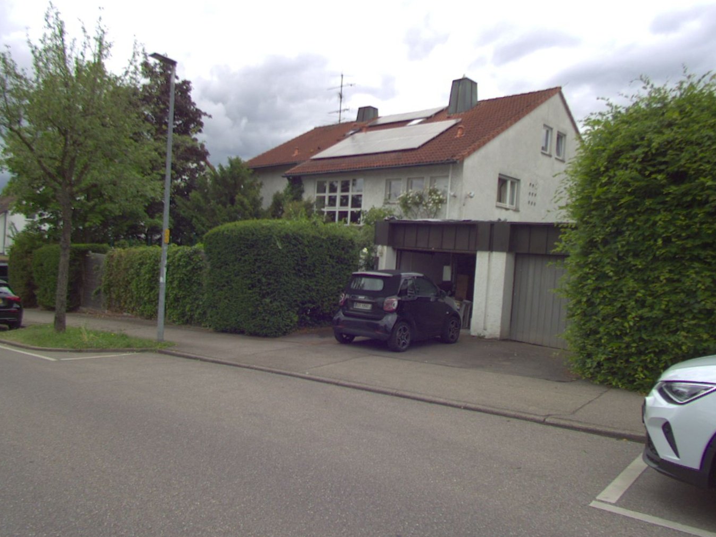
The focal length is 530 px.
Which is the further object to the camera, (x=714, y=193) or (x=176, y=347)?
(x=176, y=347)

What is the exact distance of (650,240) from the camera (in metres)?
7.43

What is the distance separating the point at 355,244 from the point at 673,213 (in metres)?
7.99

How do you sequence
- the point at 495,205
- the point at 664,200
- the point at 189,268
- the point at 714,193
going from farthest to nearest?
the point at 495,205 → the point at 189,268 → the point at 664,200 → the point at 714,193

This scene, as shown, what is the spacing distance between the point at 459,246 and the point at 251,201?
12.2m

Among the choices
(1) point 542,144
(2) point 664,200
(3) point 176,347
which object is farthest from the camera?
(1) point 542,144

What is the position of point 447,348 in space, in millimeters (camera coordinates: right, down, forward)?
(1871, 1631, 11328)

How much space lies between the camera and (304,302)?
12662 millimetres

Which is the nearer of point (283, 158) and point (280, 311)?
point (280, 311)

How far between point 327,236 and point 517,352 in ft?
16.6

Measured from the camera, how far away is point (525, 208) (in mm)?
21034

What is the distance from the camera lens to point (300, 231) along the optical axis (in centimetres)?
1256

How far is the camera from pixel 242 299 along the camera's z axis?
12.4 meters

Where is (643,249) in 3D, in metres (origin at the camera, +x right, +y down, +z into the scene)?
(3.93, -0.25, 7.54)

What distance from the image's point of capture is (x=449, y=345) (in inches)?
461

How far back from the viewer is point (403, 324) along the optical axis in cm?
1034

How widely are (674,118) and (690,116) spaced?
0.59ft

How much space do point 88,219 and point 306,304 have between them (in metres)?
12.7

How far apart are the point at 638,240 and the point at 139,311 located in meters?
14.6

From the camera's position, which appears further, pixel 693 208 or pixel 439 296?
pixel 439 296

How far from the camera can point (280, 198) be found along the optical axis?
23960mm

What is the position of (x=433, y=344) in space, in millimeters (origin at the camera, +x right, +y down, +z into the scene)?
(1645, 1630, 11826)

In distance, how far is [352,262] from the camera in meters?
13.8
